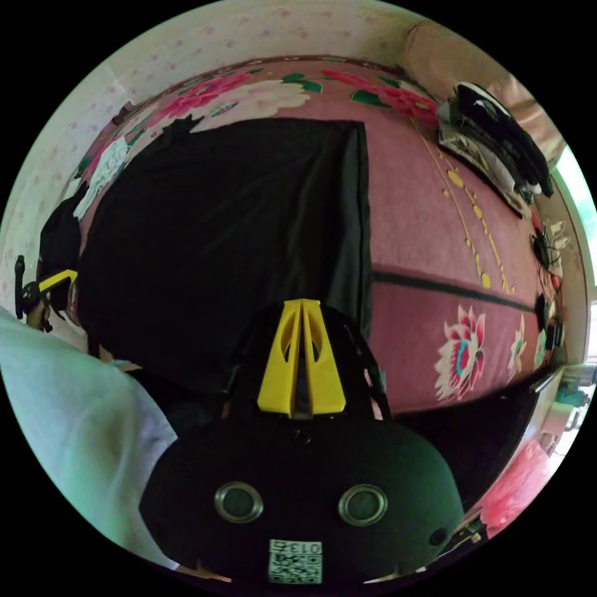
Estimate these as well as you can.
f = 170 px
Q: Estimate, in the real 3D scene, the distance from the spot at column 362, row 295 to the spot at column 171, row 331. Report lengths in cm.
A: 29.3 cm.
Q: how far between the spot at column 336, row 150 and the spot at column 317, row 285
Report lengths in cm.
A: 26.9 cm.
Q: What's the camera's distance to the spot at column 171, row 331 (cm)?
A: 23.4 cm.
Q: So how far away from us is the spot at column 317, row 285 in this picture (cm)?
A: 22.7 cm.
Q: What's the distance from my viewpoint to the spot at column 362, row 295 (cm)?
A: 21.8 cm.
Q: Find the distance between the spot at column 336, row 150 and the camera. Report lengths in cm.
A: 24.8 cm.
